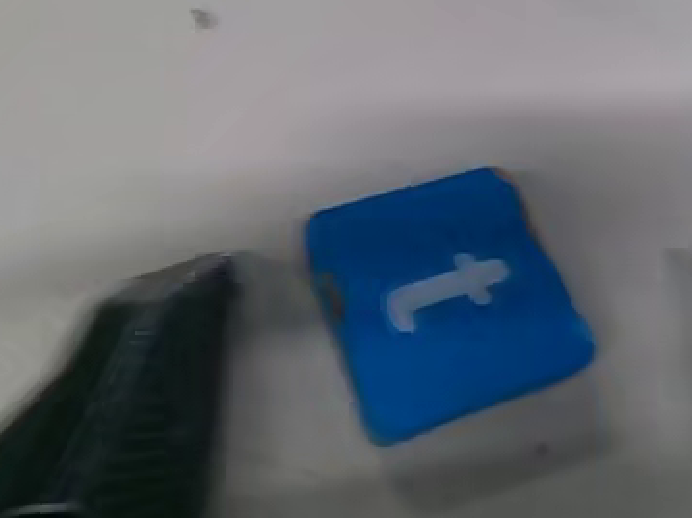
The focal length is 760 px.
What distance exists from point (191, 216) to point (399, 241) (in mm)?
30

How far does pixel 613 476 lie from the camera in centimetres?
9.4

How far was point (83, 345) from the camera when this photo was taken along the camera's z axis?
2.87 inches

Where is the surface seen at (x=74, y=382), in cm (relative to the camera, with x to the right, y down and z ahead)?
(-2.4, 1.1, 6.9)

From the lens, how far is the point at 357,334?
95mm

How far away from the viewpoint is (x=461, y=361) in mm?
93

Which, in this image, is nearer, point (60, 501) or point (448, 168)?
point (60, 501)

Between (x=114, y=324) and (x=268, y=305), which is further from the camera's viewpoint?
(x=268, y=305)

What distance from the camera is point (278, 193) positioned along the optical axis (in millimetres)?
111

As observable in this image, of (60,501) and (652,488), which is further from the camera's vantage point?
(652,488)

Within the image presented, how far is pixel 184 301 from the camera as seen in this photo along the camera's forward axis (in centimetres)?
8.0

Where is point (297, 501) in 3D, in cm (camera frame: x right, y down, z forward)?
(-0.6, 2.9, 9.1)

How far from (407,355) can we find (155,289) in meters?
0.032

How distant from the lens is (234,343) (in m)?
0.100

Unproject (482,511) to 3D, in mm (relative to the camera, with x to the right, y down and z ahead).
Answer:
(17, 31, 92)

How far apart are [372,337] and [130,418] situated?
0.116ft

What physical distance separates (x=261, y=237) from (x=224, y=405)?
0.025 meters

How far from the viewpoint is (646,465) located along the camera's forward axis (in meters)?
0.094

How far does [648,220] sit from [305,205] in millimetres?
51

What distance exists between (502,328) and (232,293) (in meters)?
0.036

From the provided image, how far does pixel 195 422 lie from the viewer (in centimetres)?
7.9
